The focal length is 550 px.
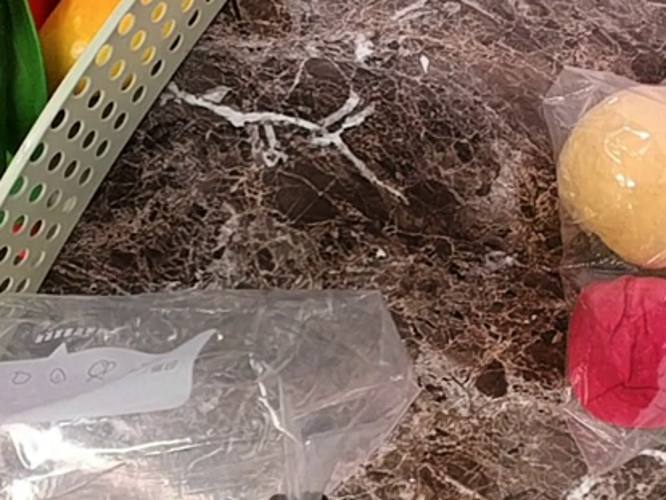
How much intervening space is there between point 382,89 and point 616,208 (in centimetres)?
12.2

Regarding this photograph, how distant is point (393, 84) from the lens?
0.839 ft

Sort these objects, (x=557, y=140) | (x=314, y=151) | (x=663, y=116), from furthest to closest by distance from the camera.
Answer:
1. (x=314, y=151)
2. (x=557, y=140)
3. (x=663, y=116)

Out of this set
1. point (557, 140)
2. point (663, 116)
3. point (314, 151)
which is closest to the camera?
point (663, 116)

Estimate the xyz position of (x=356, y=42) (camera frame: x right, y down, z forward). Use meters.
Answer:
(0.012, -0.102, 0.258)

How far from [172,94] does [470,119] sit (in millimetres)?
145

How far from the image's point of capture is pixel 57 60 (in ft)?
0.66

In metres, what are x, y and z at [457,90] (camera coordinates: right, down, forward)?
(0.061, -0.077, 0.256)

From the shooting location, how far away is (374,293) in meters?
0.25

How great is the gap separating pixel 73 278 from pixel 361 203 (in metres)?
0.14

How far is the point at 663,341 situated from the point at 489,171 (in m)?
0.11

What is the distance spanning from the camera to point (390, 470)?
0.24 metres

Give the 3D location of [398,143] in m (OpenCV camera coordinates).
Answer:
(0.031, -0.049, 0.253)

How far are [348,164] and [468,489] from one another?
163 mm

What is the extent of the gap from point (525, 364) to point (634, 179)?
0.10 m

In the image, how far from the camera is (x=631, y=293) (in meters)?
0.19

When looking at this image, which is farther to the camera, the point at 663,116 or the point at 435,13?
the point at 435,13

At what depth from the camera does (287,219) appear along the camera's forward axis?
25.0cm

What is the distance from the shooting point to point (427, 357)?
24.5 centimetres

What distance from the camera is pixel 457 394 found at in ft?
0.80

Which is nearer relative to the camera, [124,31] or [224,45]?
[124,31]

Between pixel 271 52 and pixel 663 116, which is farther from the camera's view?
pixel 271 52

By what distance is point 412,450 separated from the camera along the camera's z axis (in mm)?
241
